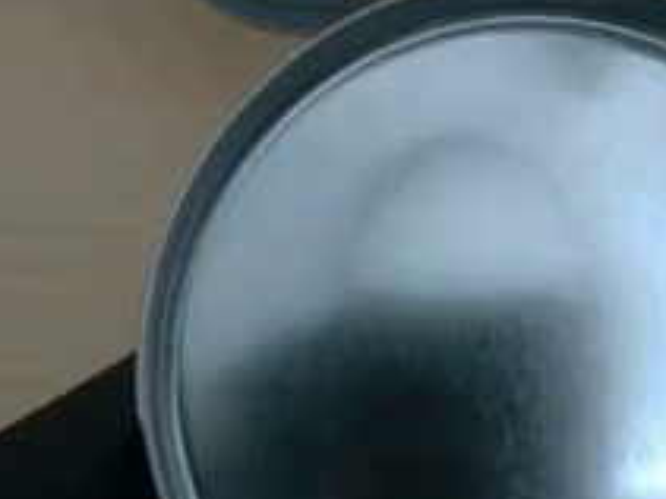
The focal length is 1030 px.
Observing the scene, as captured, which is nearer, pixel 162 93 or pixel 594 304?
pixel 594 304

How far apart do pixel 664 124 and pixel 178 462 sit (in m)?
0.05

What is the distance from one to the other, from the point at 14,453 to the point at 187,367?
1.5 cm

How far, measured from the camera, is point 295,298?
0.288 feet

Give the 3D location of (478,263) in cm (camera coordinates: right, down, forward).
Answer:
(1.3, 0.1, 8.8)

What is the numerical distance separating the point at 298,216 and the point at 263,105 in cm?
1.0

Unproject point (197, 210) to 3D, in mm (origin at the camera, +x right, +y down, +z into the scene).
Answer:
(-11, -3, 90)

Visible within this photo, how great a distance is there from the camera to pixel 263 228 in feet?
0.29

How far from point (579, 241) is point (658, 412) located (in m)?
0.02

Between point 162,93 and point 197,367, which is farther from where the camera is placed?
point 162,93

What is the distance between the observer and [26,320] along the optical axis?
0.19 m

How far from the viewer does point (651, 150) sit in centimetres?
8.9

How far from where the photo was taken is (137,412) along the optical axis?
0.09 m

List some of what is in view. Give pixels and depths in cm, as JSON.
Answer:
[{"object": "can", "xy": [541, 371], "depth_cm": 8.5}]

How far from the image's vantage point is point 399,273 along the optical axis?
88 mm

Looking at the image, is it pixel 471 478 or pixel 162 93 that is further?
pixel 162 93

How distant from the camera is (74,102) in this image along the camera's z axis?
0.20 meters

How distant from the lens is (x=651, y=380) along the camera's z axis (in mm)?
84
